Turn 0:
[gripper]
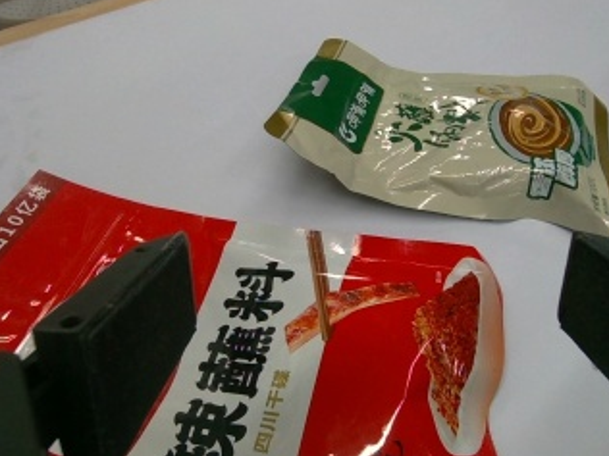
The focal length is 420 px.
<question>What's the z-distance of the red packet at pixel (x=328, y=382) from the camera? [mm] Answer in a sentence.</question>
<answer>The red packet at pixel (x=328, y=382) appears at a camera distance of 137 mm.</answer>
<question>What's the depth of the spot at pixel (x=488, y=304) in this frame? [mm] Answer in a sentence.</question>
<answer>The camera is separated from the spot at pixel (x=488, y=304) by 154 mm.</answer>
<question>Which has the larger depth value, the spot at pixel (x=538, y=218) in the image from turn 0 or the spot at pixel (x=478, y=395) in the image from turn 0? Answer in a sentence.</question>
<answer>For the spot at pixel (x=538, y=218) in the image from turn 0 versus the spot at pixel (x=478, y=395) in the image from turn 0, the deeper object is the spot at pixel (x=538, y=218) in the image from turn 0.</answer>
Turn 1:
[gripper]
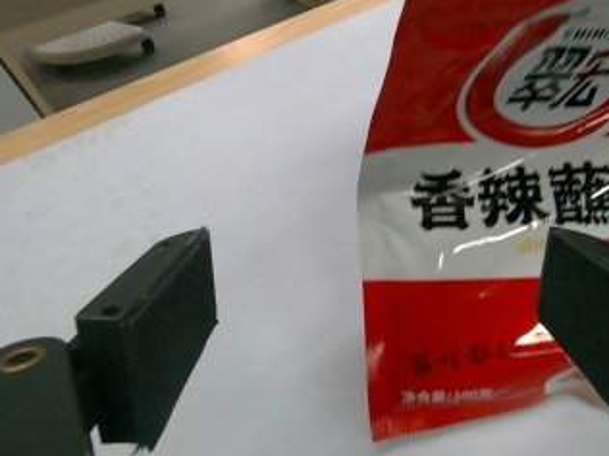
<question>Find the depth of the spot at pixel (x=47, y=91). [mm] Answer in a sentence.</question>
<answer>The z-distance from the camera to the spot at pixel (x=47, y=91) is 1622 mm.</answer>
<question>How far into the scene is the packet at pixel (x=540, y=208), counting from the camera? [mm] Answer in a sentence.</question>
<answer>The distance from the camera to the packet at pixel (x=540, y=208) comes out to 164 mm.</answer>
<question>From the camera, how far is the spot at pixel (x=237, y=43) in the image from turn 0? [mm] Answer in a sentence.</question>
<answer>The camera sees the spot at pixel (x=237, y=43) in the image from turn 0 at a depth of 319 mm.</answer>
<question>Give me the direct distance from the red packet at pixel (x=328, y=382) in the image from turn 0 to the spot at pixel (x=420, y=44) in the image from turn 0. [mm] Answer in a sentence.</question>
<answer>distance from the red packet at pixel (x=328, y=382) in the image from turn 0 to the spot at pixel (x=420, y=44) in the image from turn 0 is roughly 256 mm</answer>
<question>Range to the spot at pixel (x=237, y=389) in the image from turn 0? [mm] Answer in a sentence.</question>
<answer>Seen from the camera, the spot at pixel (x=237, y=389) in the image from turn 0 lies at a depth of 145 mm.</answer>
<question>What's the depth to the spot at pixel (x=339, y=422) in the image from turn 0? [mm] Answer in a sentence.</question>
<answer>Along the camera's viewing axis, the spot at pixel (x=339, y=422) in the image from turn 0 is 128 mm out.</answer>
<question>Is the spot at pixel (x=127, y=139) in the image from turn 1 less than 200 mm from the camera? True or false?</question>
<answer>False.</answer>
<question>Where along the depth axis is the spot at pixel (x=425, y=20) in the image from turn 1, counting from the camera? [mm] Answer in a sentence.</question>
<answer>The range from the camera to the spot at pixel (x=425, y=20) in the image from turn 1 is 148 mm.</answer>
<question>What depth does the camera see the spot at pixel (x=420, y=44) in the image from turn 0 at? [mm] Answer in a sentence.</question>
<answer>Looking through the camera, the spot at pixel (x=420, y=44) in the image from turn 0 is about 297 mm away.</answer>
